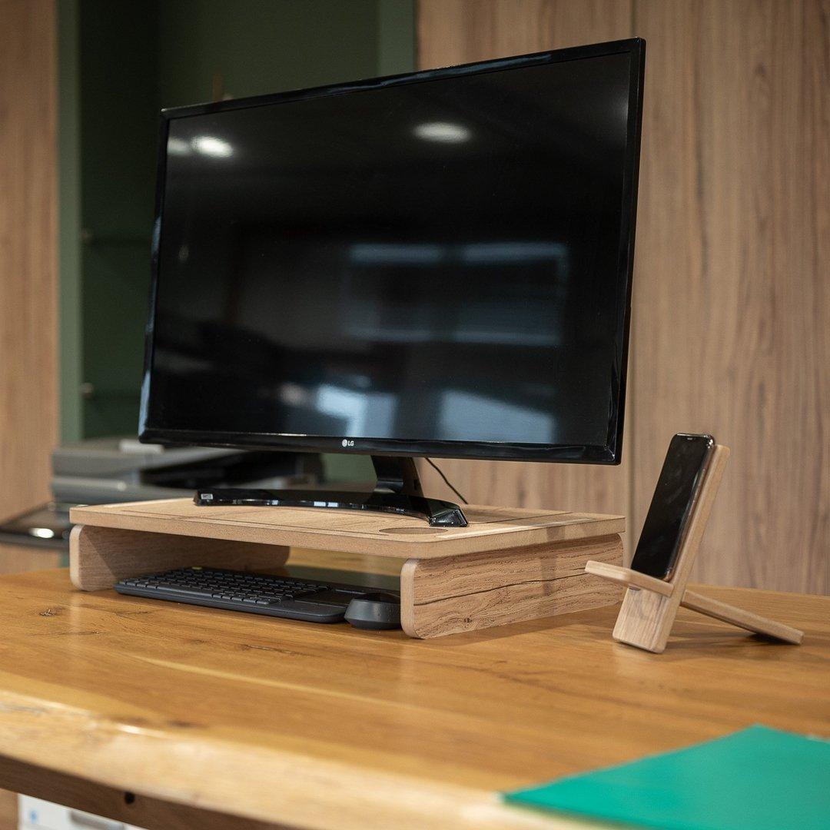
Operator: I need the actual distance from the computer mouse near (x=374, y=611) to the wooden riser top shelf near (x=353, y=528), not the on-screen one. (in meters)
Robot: 0.09 meters
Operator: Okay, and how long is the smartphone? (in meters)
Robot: 0.15 meters
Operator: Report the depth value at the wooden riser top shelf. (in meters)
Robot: 1.73 meters
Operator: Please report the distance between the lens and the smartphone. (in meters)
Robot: 1.66 meters
